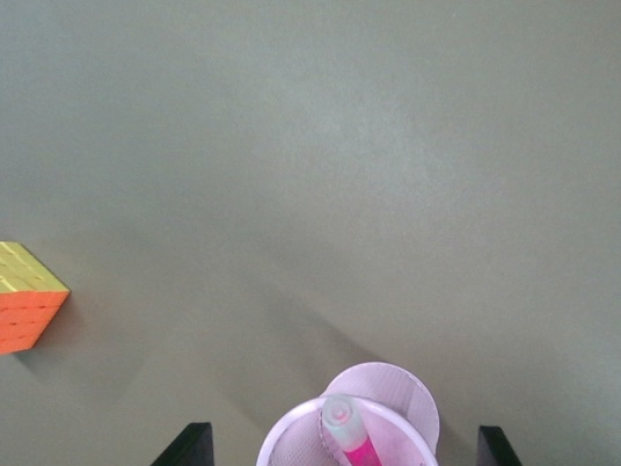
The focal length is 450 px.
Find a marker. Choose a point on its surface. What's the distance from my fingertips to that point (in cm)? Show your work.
Where the fingertips would meet: pixel (345, 452), depth ≈ 16.4 cm
Marker: pixel (341, 416), depth ≈ 19.6 cm
Forward = object depth - fingertip depth = 19.6 - 16.4 = 3.2 cm
Right of the fingertips ≈ -0.4 cm
Down from the fingertips ≈ -0.4 cm
Total distance = √(forward² + right² + down²) = √(3.2² + (-0.4)² + (-0.4)²) = 3.2 cm
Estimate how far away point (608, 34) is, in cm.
27.3
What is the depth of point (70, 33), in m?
0.332
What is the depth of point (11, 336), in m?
0.322
